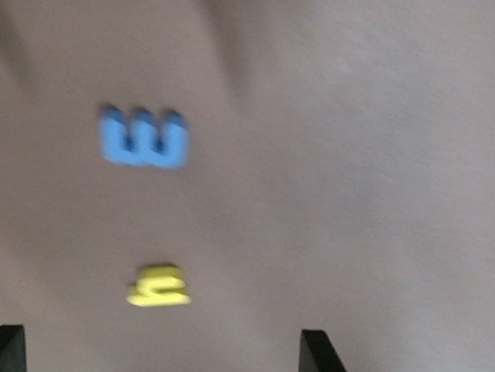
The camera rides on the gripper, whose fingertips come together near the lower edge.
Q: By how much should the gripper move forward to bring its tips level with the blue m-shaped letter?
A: 0.073 metres
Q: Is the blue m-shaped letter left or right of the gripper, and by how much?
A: Left: 0.018 metres
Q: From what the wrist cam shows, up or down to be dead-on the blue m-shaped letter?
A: Up
